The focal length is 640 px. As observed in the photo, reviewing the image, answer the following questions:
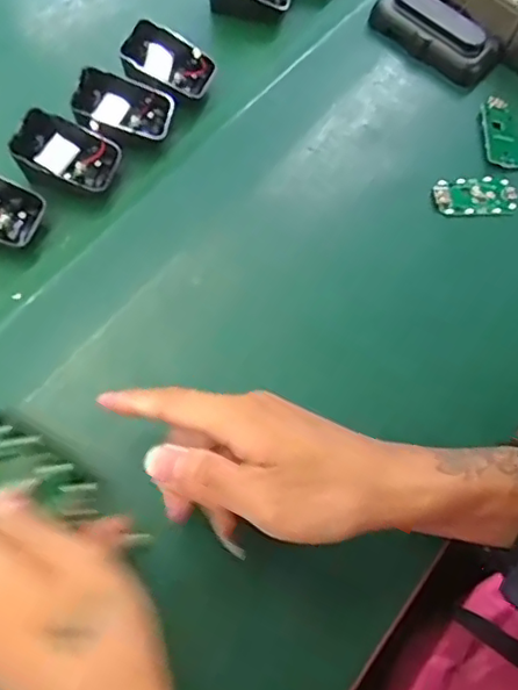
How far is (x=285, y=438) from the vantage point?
0.30 metres

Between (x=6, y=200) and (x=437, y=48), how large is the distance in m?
0.36

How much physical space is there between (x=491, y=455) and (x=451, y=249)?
0.605 ft

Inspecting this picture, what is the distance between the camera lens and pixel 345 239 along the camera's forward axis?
1.537 ft

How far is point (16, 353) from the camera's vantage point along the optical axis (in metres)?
0.42

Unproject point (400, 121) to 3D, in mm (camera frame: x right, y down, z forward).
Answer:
(112, -177, 498)

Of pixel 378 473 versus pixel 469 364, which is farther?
pixel 469 364

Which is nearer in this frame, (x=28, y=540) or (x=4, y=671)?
(x=4, y=671)

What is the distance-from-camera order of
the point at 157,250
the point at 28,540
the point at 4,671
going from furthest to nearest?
the point at 157,250 → the point at 28,540 → the point at 4,671

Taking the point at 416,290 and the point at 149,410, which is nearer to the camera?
the point at 149,410

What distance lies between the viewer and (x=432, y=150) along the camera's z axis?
0.49m

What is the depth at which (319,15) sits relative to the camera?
555mm

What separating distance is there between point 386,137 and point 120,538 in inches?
13.73

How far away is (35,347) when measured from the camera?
41.7 cm

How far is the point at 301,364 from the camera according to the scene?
17.67 inches

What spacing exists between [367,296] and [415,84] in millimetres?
194

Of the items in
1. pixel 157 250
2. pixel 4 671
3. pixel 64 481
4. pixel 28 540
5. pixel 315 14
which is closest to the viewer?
pixel 4 671

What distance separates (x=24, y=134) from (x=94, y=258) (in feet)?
0.33

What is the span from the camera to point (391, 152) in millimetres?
488

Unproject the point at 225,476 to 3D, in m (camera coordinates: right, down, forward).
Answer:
(-0.015, 0.060, 0.303)

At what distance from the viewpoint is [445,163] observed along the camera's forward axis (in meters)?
0.49

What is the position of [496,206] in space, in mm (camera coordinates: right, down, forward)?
(180, -106, 482)

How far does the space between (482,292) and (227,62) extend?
0.894 feet
